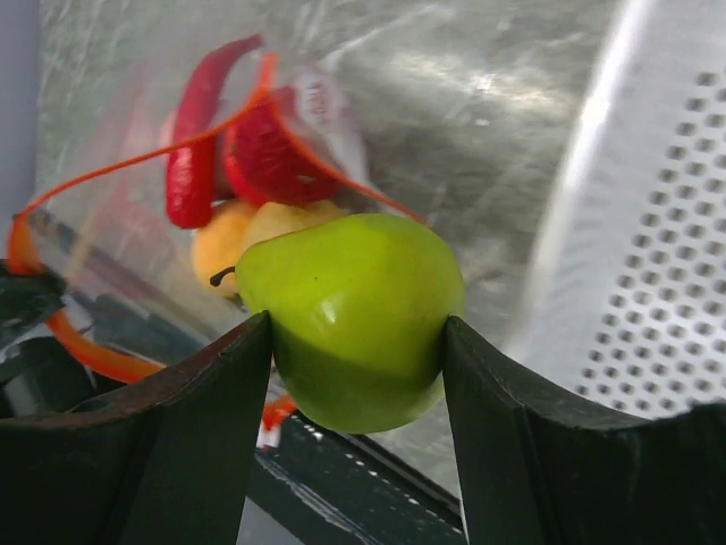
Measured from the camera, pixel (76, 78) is 47.4 cm away.
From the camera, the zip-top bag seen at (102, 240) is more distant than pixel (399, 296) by 36.9 cm.
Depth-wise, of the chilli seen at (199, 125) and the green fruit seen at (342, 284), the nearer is the green fruit.
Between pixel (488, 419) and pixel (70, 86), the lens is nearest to pixel (488, 419).
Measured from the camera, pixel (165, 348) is 47.0 cm away.
